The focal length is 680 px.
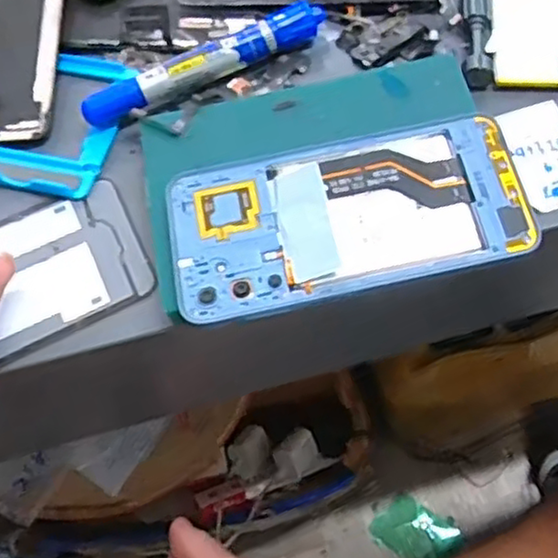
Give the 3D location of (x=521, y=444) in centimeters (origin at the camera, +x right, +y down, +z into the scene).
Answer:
(35.6, 23.9, 97.2)

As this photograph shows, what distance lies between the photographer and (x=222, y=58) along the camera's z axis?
359mm

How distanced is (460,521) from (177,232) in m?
0.79

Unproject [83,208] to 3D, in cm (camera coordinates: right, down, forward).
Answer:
(-9.6, -3.6, 35.2)

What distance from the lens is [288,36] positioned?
362mm

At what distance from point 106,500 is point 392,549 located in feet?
1.38

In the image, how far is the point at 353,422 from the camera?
81.7 cm

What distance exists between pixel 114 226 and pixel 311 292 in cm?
11.4

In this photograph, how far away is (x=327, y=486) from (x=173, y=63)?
562 mm

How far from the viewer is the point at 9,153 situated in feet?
1.20

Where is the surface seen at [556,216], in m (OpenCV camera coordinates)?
(0.136, -0.031, 0.317)

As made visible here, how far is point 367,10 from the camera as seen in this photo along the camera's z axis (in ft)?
1.23

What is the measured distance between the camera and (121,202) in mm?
351

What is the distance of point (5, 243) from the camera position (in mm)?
346

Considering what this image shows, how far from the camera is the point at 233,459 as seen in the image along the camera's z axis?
2.685 ft

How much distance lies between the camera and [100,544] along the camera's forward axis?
2.618 feet
